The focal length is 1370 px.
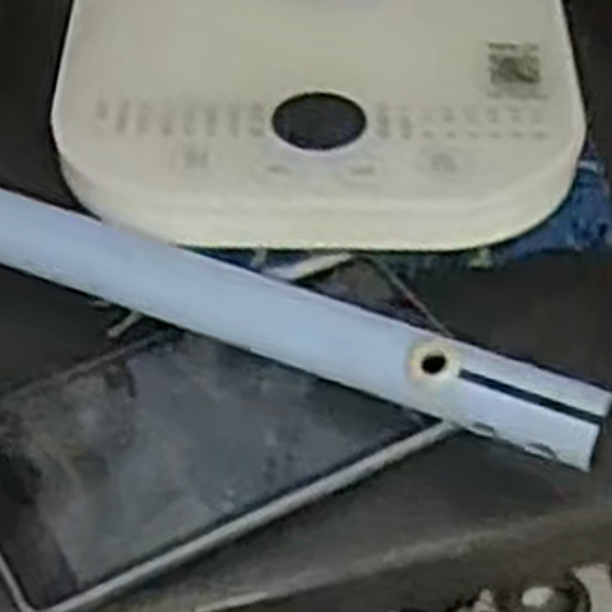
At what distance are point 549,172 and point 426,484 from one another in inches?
4.19

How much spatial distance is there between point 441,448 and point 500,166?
9.2 centimetres

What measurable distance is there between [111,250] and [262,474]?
0.087 meters

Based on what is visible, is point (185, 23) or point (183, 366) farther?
point (185, 23)

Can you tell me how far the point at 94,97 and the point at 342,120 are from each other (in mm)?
76

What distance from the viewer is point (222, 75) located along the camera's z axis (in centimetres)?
43.5

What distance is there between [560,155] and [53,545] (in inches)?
7.48

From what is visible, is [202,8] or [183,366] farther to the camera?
[202,8]

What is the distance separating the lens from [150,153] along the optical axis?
0.412 m

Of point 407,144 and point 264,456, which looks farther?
point 407,144

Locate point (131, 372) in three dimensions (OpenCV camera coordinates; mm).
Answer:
(-49, 19, 389)

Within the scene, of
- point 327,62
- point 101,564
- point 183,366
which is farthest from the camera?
point 327,62

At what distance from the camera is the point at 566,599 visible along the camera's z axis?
19.97 inches

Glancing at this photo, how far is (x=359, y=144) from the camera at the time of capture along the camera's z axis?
415 millimetres

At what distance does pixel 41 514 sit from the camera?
1.155 ft

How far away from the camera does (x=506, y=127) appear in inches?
16.47

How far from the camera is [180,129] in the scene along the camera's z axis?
1.371 ft

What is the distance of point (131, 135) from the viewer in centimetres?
41.6

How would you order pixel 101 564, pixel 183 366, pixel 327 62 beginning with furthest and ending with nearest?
pixel 327 62, pixel 183 366, pixel 101 564

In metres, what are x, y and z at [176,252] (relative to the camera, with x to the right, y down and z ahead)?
(-0.038, -0.015, 0.402)

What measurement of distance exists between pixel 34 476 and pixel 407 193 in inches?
5.33

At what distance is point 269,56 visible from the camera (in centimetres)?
44.4

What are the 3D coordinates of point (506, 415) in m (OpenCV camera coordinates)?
(0.052, 0.028, 0.354)
